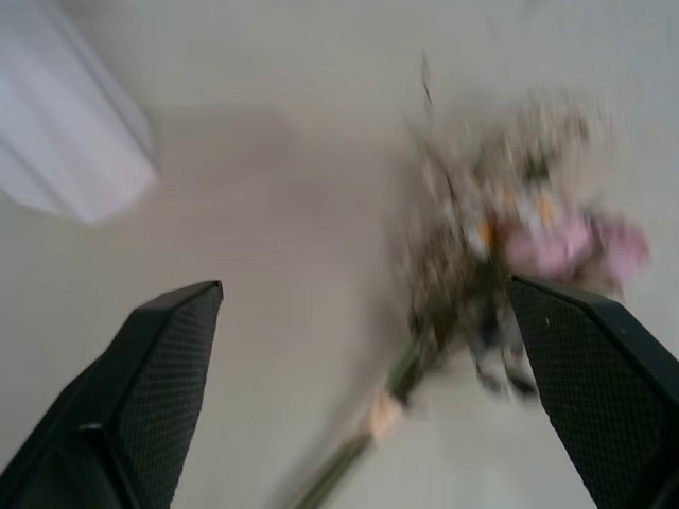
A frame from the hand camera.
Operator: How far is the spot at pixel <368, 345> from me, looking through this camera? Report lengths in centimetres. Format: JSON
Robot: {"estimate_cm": 23.5}
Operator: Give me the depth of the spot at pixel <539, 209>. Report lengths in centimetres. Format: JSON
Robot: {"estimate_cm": 17.7}
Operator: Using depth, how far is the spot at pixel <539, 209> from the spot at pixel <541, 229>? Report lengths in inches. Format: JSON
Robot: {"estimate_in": 0.4}
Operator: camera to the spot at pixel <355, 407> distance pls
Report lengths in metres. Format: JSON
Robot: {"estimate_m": 0.223}
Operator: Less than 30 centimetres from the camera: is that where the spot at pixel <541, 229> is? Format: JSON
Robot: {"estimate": true}
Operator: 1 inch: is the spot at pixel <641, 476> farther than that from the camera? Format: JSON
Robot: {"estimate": true}
